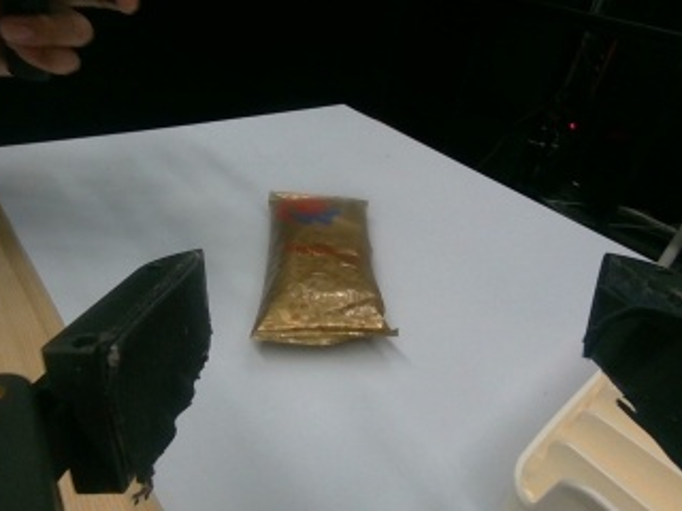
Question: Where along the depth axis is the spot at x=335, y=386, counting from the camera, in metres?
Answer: About 0.294 metres.

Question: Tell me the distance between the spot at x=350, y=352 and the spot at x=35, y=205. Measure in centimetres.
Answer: About 31.5 centimetres.

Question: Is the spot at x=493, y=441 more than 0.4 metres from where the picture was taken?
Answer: No.

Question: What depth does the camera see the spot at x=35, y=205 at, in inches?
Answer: About 16.3 inches.

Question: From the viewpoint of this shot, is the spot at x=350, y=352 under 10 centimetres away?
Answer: No.

